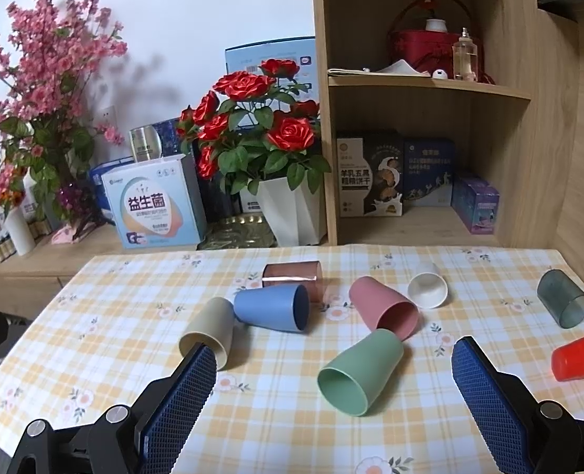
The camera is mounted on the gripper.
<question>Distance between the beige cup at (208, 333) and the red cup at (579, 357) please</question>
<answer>50.9 cm</answer>
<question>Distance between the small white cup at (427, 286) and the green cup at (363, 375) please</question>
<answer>23.4 cm</answer>
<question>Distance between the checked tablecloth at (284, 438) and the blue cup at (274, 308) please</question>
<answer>18.8 cm</answer>
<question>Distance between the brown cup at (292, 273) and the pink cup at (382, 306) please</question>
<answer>16.4 cm</answer>
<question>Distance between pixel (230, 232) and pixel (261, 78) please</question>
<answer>47.3 cm</answer>
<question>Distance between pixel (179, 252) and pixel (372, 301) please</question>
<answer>51.9 cm</answer>
